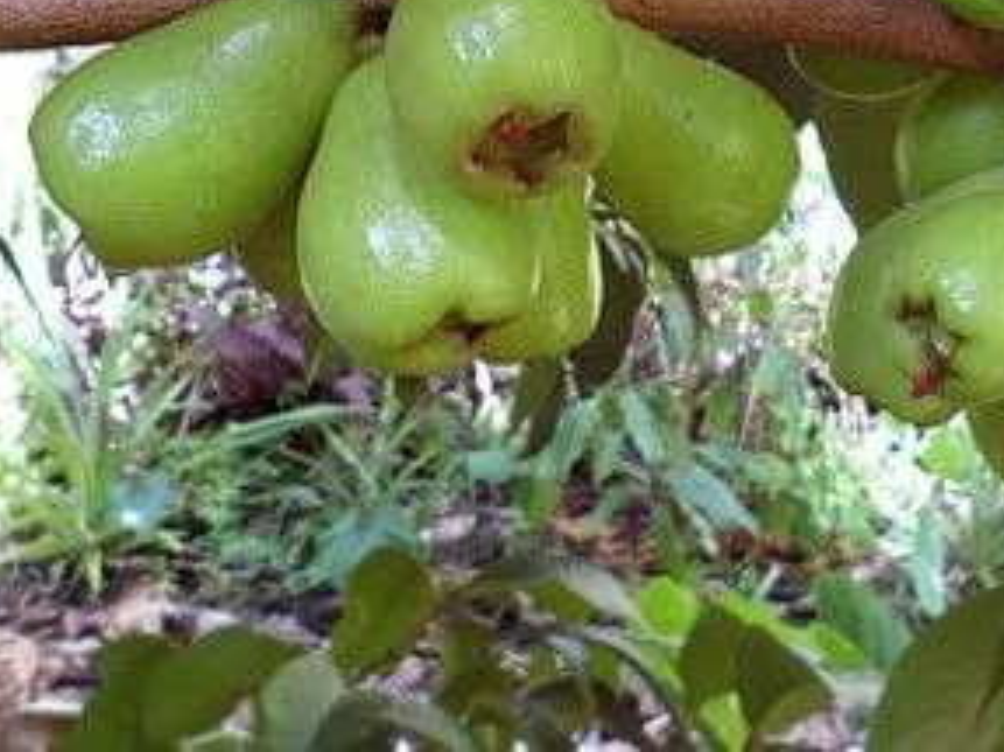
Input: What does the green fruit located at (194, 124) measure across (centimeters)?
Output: Around 4 cm, I'd say.
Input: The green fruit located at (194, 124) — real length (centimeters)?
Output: I'd guess 6 cm.
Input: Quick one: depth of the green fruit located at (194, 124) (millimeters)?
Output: That's 490 mm.
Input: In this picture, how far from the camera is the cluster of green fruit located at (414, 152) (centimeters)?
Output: Depth: 48 cm.
